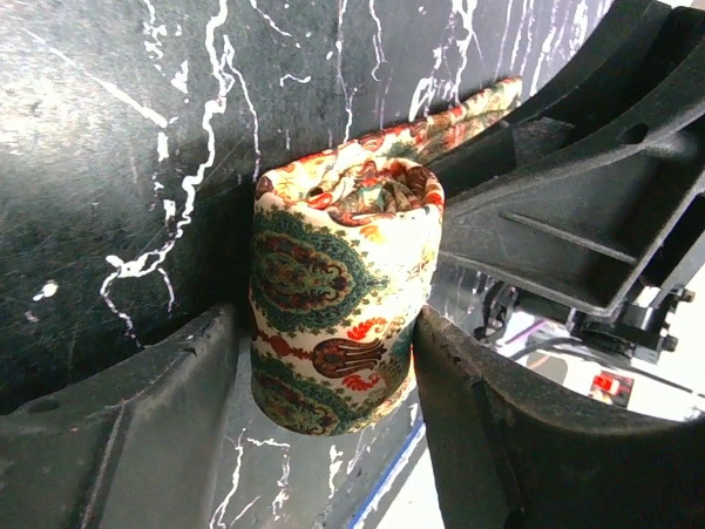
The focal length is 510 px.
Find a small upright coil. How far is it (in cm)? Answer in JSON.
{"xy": [340, 283], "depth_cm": 11.8}
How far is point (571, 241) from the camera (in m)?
0.174
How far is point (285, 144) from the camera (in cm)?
14.8
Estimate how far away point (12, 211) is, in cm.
9.0
